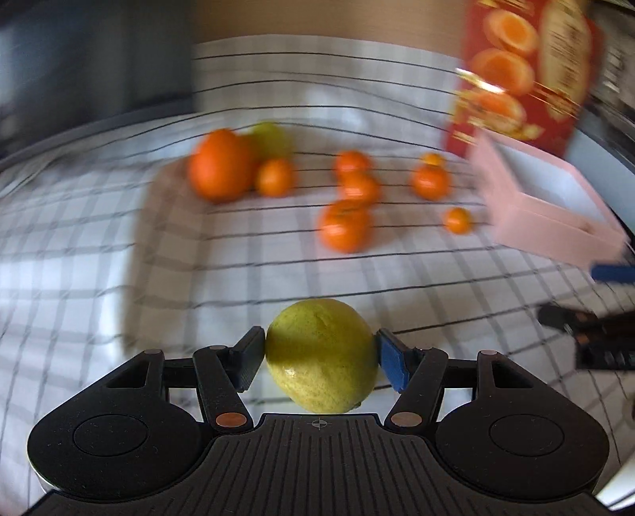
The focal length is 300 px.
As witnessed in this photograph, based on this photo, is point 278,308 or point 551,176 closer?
point 278,308

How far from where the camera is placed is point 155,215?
0.803 ft

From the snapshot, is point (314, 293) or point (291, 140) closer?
point (314, 293)

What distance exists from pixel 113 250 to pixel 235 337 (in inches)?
5.15

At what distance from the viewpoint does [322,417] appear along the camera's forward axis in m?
0.061

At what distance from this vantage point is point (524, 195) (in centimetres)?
23.8

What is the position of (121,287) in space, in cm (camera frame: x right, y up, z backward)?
(-15.2, -2.0, -19.3)

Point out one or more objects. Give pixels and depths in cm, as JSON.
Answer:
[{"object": "yellow-green lemon", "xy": [322, 365], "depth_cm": 12.0}]

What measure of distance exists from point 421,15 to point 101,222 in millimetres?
512

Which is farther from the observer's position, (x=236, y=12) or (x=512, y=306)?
(x=236, y=12)

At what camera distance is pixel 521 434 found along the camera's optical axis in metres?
0.046

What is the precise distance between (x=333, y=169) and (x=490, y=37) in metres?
0.320

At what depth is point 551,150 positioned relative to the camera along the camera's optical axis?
0.371m

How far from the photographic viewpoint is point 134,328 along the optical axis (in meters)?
0.182

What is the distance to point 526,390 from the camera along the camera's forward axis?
6.1 centimetres

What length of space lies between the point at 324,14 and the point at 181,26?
219 millimetres

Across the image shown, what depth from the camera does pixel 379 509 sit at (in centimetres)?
3.5

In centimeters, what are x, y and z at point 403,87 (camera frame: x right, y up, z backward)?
(13.8, 28.3, -41.1)
